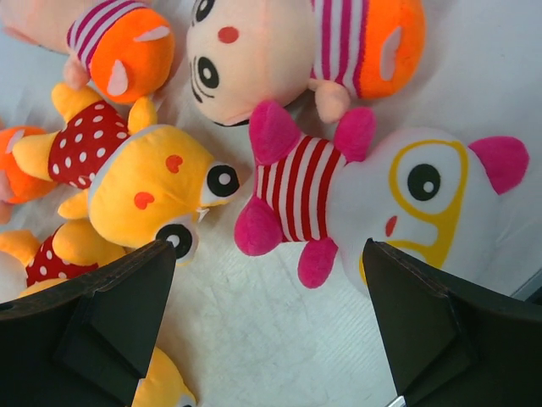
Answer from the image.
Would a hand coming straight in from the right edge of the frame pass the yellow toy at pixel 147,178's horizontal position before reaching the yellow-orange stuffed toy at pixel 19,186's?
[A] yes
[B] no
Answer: A
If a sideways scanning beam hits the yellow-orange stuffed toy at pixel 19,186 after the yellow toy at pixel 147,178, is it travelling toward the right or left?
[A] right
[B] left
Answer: B
